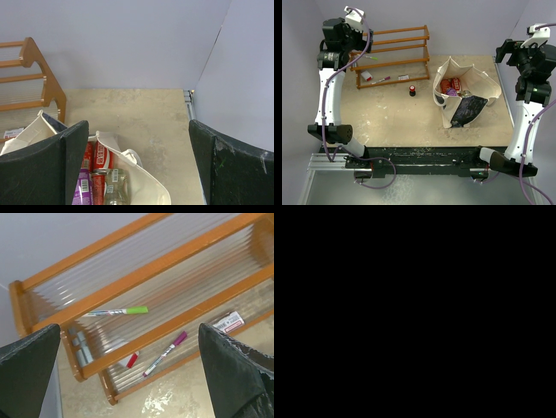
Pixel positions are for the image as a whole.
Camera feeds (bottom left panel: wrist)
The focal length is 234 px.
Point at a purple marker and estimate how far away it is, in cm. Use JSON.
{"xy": [164, 353], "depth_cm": 54.7}
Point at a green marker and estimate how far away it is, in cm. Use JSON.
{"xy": [121, 311], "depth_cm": 45.5}
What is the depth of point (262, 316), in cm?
53.1
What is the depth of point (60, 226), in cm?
47.3
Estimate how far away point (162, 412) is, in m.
0.504
